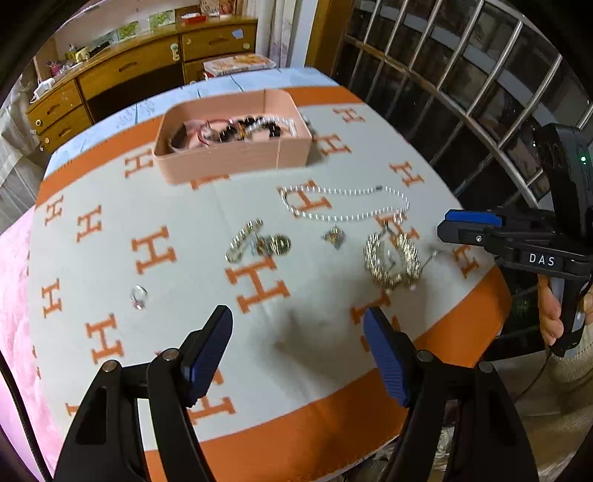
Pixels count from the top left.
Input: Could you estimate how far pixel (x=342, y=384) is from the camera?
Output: 174 mm
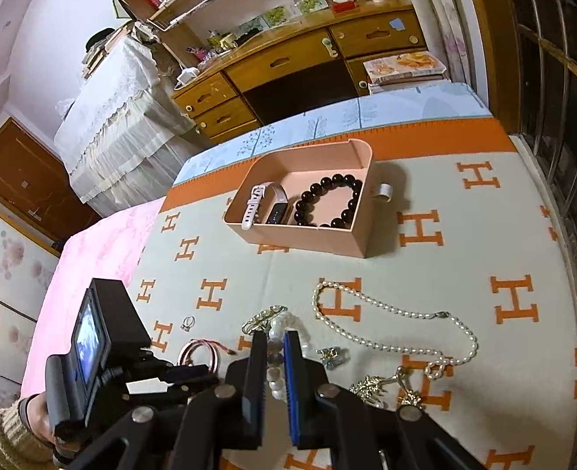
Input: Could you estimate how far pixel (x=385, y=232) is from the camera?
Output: 269 mm
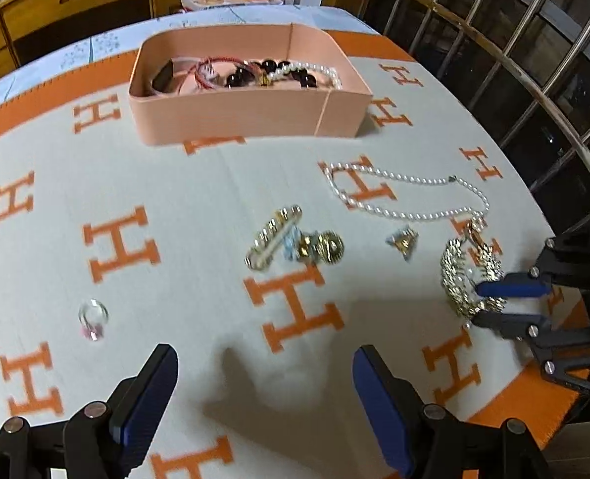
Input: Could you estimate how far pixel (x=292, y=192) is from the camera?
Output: 209 mm
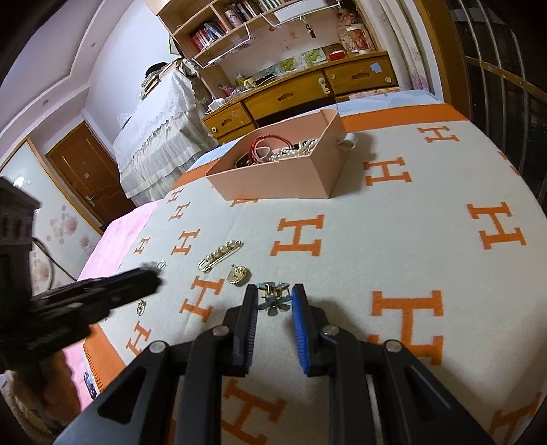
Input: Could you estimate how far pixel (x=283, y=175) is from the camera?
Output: 199 mm
